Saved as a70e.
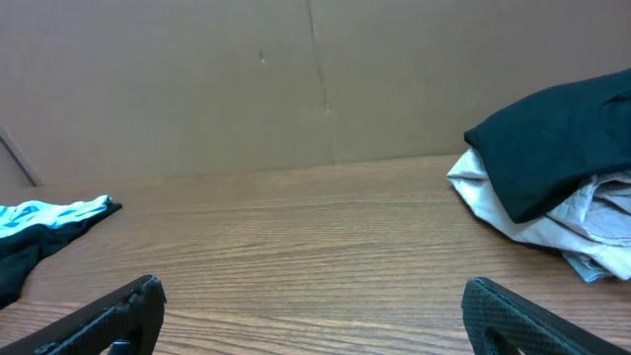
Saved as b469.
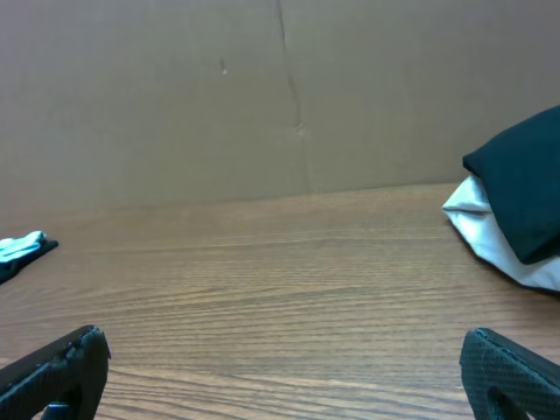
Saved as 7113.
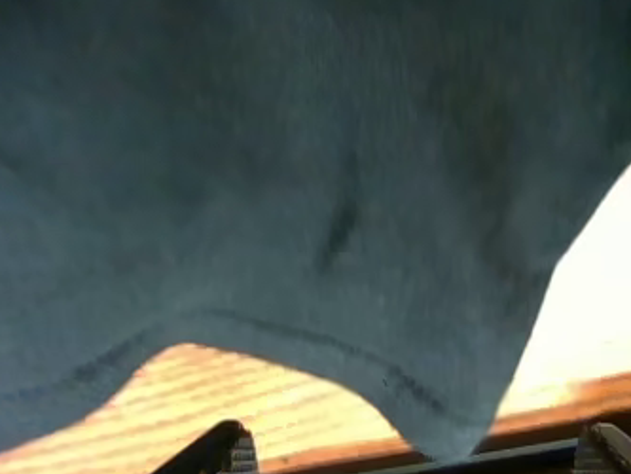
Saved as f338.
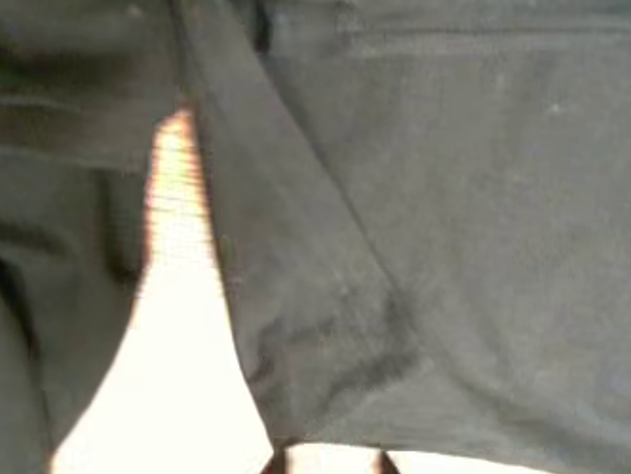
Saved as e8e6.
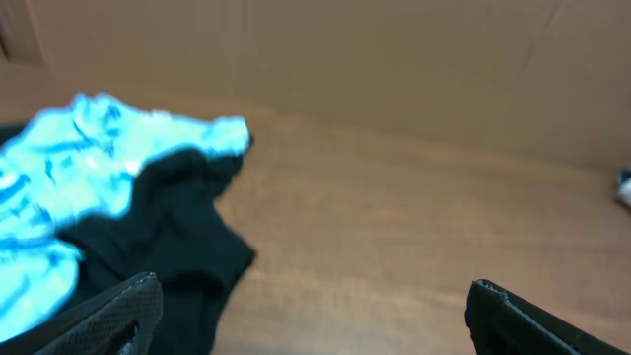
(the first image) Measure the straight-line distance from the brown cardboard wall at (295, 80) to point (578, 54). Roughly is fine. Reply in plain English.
The Euclidean distance from the brown cardboard wall at (295, 80) to point (578, 54) measures 0.45 meters.
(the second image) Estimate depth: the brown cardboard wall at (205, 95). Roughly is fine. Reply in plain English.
Along the camera's viewing axis, the brown cardboard wall at (205, 95) is 0.60 meters out.
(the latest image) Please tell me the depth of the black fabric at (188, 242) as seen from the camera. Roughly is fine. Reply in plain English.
The depth at the black fabric at (188, 242) is 0.28 meters.
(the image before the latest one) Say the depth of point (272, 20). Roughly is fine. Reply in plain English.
The distance between the camera and point (272, 20) comes out to 0.20 meters.
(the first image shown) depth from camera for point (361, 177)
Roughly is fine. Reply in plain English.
From where the picture was taken, point (361, 177) is about 0.58 meters away.
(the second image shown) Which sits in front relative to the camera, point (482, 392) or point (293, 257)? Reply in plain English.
From the camera's viewpoint, the closer of point (482, 392) and point (293, 257) is point (482, 392).
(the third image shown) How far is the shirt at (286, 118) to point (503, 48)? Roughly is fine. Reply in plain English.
The shirt at (286, 118) and point (503, 48) sit about 0.04 meters from each other.
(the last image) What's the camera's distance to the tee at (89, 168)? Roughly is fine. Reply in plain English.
Relative to the camera, the tee at (89, 168) sits at a depth of 0.30 meters.
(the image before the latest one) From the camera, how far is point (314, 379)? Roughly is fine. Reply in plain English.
Point (314, 379) lies at roughly 0.26 meters from the camera.
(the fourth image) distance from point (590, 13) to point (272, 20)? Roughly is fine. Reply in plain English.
The real-world distance between point (590, 13) and point (272, 20) is approximately 0.11 meters.
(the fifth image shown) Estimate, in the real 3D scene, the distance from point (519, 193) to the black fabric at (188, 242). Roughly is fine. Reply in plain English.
The direct distance between point (519, 193) and the black fabric at (188, 242) works out to 0.49 meters.
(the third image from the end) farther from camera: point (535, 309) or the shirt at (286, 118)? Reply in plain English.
Out of point (535, 309) and the shirt at (286, 118), the one further from the camera is point (535, 309).
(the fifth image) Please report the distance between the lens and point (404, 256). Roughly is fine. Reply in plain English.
Point (404, 256) sits 0.34 meters from the camera.
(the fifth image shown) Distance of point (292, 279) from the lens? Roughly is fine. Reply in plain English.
The depth at point (292, 279) is 0.29 meters.
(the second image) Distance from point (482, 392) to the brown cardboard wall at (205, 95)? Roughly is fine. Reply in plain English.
The distance separating the brown cardboard wall at (205, 95) and point (482, 392) is roughly 0.58 meters.
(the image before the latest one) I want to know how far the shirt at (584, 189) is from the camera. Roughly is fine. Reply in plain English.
The shirt at (584, 189) sits 0.24 meters from the camera.
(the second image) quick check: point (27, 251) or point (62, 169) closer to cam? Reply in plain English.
For point (27, 251) versus point (62, 169), closer to the camera is point (27, 251).
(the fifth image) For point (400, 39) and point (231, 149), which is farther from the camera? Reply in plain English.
Given point (400, 39) and point (231, 149), the farther one from the lens is point (400, 39).
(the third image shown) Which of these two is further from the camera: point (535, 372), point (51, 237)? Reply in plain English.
Comparing how far point (535, 372) and point (51, 237) are from the camera, the farther is point (535, 372).
